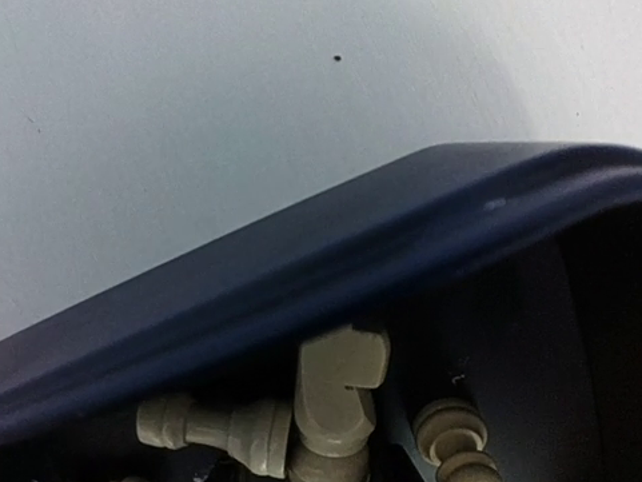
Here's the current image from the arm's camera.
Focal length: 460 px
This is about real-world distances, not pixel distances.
Prompt: distance from point x=100, y=136 to point x=144, y=219? Answer in a sentence.
Response: The distance is about 2.0cm.

Prompt: How far is point x=38, y=119 to point x=577, y=99? Answer in a sentence.
Response: I get 11.6cm.

Prompt: Say the depth of point x=38, y=119. Tell me briefly.
Response: 8.5cm, roughly.

Prompt: For this image, determine the depth of point x=457, y=35. Answer in a sentence.
Response: I'd say 8.1cm.

Prompt: Point x=144, y=219 is how far from the camera? Tell me briefly.
Response: 8.9cm.

Prompt: How far does the camera sit from point x=100, y=136? Tell me briefly.
Response: About 8.6cm from the camera.

